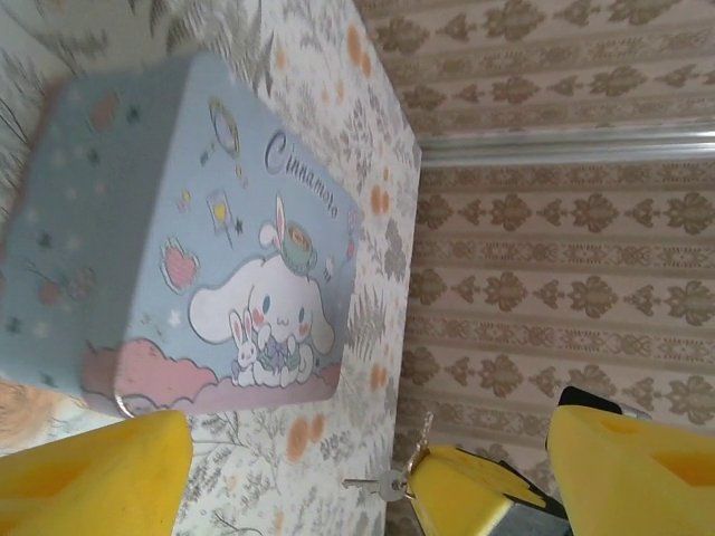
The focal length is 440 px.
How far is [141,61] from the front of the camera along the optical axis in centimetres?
21.4

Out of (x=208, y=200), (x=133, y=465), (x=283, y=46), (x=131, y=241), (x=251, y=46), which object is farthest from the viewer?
(x=283, y=46)

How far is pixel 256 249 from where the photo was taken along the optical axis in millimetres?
186

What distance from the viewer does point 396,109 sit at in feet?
2.050

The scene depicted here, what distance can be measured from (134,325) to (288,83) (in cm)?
27.5

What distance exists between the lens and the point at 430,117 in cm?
74.1

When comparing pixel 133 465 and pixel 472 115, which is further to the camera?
pixel 472 115

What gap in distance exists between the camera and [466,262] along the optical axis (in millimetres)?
773

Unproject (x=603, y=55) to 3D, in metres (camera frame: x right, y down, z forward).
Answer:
(0.309, -0.272, 0.548)

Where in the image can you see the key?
(374, 484)

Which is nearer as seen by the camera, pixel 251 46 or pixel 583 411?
pixel 583 411

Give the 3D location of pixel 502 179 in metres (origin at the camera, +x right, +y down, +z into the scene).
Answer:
(0.254, -0.162, 0.784)

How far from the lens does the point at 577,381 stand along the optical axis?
673 millimetres

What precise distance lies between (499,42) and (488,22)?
4.0 cm

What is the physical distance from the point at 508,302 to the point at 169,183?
0.676m

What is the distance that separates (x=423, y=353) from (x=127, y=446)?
2.335ft

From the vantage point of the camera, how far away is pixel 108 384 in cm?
12.5

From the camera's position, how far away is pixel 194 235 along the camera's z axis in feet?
0.494
